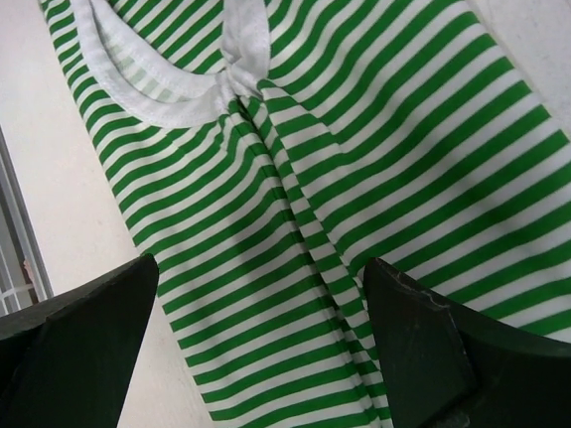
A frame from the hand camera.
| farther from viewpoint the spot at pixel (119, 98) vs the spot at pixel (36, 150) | The spot at pixel (36, 150) |
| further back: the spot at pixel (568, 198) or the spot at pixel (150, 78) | The spot at pixel (150, 78) |
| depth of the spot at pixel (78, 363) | 89 millimetres |
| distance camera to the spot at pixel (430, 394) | 87 millimetres |
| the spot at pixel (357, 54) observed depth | 157 millimetres |
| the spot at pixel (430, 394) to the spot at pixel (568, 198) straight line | 87 millimetres |
